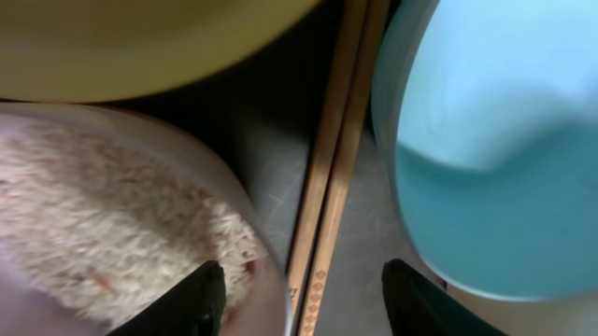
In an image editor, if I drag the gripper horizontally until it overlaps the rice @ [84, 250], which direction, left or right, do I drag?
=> Left
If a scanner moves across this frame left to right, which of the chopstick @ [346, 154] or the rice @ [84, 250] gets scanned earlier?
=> The rice
